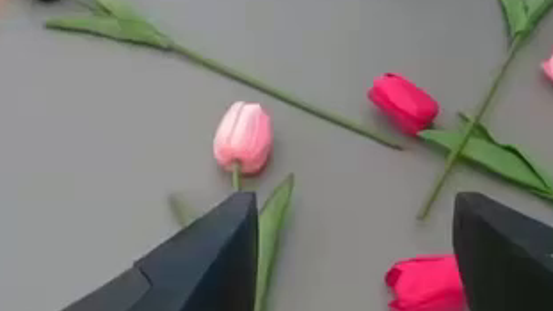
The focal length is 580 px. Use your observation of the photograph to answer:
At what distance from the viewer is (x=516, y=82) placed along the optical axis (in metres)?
0.407

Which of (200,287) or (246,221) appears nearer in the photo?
(200,287)

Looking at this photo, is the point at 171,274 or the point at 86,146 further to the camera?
the point at 86,146

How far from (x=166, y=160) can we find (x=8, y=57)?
0.495ft

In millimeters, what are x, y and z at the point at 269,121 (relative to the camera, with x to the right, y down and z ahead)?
(-4, -21, 358)

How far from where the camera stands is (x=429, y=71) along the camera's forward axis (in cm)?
41.2

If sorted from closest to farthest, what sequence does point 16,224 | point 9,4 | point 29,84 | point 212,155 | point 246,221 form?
point 246,221 → point 16,224 → point 212,155 → point 29,84 → point 9,4

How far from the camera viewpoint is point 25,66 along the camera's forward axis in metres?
0.407

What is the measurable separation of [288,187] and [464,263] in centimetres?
22.7

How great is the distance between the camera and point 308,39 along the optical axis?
1.409ft

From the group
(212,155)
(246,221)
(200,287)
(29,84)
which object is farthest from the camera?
(29,84)

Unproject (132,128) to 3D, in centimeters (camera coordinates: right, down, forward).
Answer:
(-9.2, -1.8, 37.4)

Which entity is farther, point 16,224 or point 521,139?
point 521,139

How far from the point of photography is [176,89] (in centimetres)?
39.6

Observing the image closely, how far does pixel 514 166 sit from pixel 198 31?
0.244m

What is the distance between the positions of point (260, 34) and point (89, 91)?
129mm

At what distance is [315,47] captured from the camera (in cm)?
42.6

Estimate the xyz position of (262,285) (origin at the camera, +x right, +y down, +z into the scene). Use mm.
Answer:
(-7, 66, 297)

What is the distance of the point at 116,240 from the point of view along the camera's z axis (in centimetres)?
32.5

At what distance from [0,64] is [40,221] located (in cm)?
13.9

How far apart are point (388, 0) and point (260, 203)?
219 mm

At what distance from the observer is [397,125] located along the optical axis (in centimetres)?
37.9

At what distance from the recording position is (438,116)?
1.262 ft
